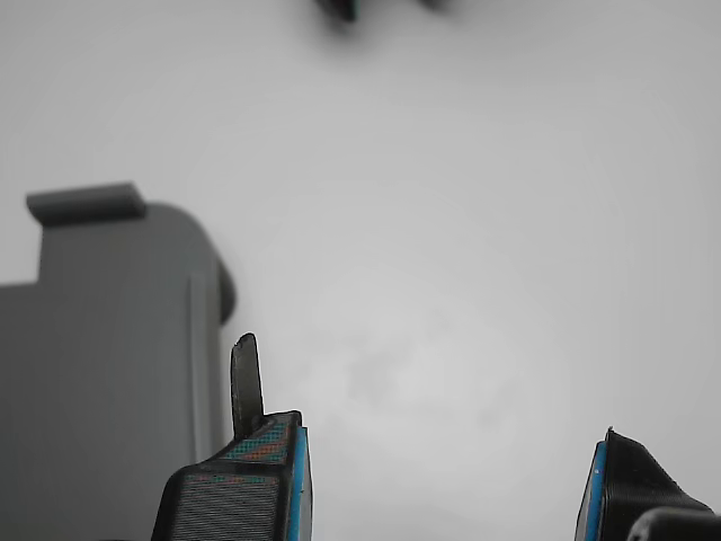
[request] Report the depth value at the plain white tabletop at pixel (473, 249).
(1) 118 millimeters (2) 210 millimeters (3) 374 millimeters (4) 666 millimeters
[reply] 3
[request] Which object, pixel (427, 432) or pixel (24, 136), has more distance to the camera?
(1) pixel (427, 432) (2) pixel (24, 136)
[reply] 2
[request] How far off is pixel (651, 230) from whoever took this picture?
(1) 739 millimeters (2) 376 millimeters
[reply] 2
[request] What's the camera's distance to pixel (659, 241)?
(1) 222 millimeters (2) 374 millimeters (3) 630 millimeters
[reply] 2
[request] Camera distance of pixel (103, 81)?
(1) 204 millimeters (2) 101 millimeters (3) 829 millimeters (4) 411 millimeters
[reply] 4
